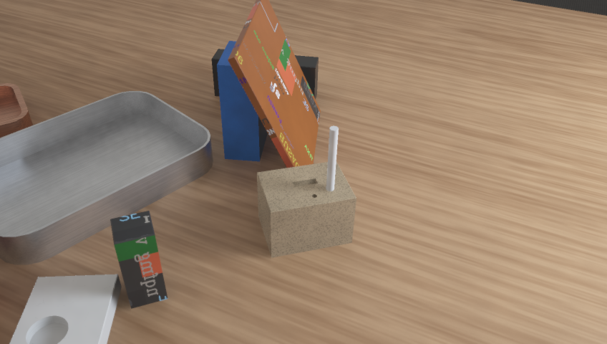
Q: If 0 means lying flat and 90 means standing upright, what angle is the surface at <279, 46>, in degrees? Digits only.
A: 65
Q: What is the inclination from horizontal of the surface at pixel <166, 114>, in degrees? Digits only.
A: 90
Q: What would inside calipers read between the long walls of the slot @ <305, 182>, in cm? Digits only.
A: 0.6
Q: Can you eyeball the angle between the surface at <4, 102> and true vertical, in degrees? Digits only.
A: 90
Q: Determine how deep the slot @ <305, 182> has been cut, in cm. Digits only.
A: 0.4
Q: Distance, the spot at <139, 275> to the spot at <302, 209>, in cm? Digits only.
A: 12.5
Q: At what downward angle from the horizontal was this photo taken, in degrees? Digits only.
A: 37
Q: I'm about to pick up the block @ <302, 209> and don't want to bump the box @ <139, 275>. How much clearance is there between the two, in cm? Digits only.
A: 8.4
